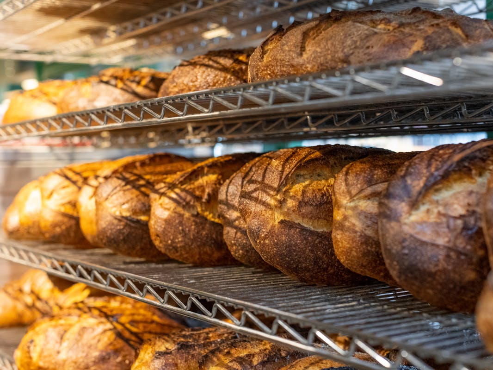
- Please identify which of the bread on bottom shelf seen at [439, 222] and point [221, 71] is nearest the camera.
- the bread on bottom shelf seen at [439, 222]
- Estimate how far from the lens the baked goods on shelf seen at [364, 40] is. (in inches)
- approximately 33.4 in
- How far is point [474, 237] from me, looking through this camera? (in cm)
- approximately 79.2 cm
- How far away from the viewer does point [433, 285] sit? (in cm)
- approximately 80.5 cm
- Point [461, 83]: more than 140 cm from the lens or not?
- no
